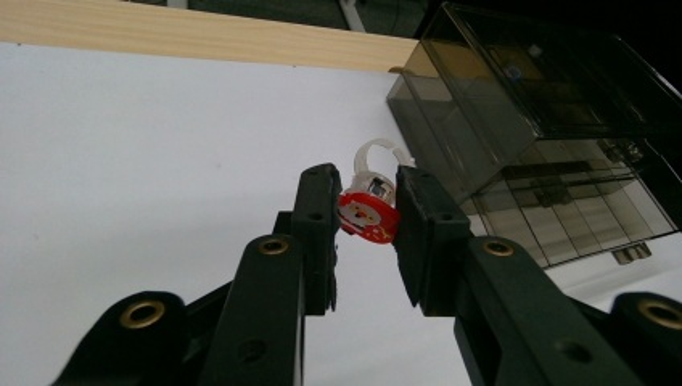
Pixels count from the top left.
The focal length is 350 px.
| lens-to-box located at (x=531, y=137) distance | 20.3 centimeters |
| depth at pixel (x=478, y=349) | 6.9 centimeters |
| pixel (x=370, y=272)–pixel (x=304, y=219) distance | 16.7 centimeters |
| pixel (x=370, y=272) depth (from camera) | 23.6 centimeters |
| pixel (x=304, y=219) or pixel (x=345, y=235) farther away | Pixel (x=345, y=235) |
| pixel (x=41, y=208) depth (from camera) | 19.2 centimeters |
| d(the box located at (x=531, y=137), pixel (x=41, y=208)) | 28.1 centimeters |
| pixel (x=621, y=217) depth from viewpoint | 36.0 centimeters |
